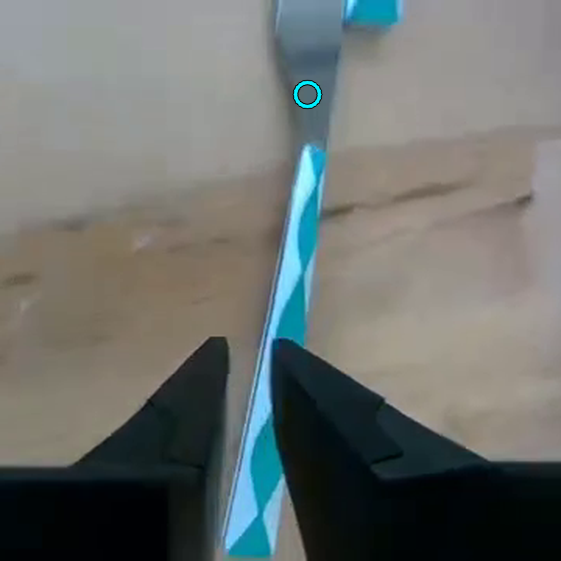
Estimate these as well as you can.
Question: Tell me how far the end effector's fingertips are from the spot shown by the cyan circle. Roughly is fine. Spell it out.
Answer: Eight centimetres.

